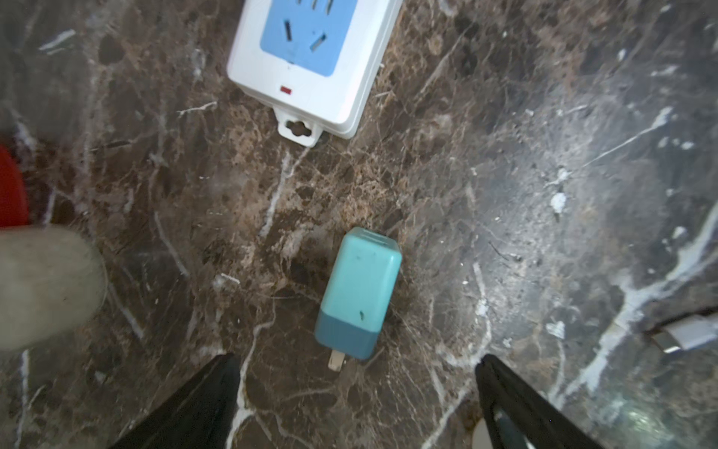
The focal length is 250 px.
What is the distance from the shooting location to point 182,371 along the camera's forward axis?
0.163 meters

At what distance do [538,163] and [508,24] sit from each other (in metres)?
0.065

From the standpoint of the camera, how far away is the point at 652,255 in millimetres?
126

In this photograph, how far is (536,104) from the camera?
0.409 ft

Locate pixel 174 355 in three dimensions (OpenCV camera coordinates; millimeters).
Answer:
(-117, 80, 162)

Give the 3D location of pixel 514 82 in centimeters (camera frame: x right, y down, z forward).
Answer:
(7.9, -6.6, 12.5)

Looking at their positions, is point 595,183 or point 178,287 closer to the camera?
point 595,183

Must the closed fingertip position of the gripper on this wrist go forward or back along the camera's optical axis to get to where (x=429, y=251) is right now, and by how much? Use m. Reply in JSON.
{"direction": "forward", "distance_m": 0.042}

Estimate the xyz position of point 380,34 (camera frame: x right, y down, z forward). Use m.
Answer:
(0.010, -0.075, 0.105)

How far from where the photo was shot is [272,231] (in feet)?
0.481

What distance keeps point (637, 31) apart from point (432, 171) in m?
0.109

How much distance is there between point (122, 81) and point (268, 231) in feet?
0.393

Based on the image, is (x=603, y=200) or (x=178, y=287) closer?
(x=603, y=200)

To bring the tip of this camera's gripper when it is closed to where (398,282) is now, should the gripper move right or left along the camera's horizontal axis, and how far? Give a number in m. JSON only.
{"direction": "right", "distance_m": 0.024}

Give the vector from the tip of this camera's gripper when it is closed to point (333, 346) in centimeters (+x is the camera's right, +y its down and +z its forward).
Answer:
(-1.0, -0.2, 1.0)

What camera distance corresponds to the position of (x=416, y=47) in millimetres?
128

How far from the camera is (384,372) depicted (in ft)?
0.485

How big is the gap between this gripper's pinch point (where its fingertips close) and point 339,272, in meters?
0.033

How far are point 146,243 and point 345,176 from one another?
0.131 m

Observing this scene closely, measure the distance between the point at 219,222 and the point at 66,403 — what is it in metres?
0.172

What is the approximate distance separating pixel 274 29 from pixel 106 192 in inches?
5.67

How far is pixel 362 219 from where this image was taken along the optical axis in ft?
0.459

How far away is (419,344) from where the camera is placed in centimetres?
14.4

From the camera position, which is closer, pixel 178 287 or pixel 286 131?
pixel 286 131

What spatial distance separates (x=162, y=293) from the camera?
15.9cm
